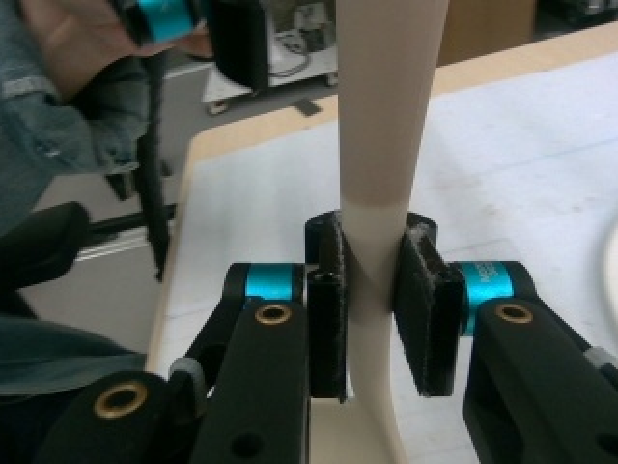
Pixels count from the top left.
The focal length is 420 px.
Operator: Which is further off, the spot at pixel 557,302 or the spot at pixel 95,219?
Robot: The spot at pixel 95,219
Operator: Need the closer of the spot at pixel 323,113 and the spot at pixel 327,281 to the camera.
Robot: The spot at pixel 327,281
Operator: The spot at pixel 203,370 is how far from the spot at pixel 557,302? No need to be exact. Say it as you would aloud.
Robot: Twenty-three centimetres
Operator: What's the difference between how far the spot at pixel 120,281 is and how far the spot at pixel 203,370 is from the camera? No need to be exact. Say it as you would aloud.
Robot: One hundred twenty-six centimetres
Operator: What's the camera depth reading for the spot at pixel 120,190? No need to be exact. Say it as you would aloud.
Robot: One hundred sixty-three centimetres
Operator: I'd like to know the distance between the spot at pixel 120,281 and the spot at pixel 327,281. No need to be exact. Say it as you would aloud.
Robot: One hundred thirty-nine centimetres
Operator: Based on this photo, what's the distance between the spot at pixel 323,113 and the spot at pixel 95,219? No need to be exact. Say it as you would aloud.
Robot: One hundred thirty-six centimetres
